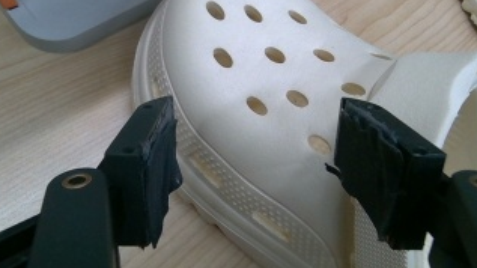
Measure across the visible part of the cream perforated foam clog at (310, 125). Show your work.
Physical span: about 11.2 cm
Edge pixels: (253, 257), (350, 33)
Span in the image = sqrt((350 - 253)^2 + (257 - 33)^2) = 244 px
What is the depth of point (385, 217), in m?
0.076
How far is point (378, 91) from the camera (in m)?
0.113
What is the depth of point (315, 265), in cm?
13.1
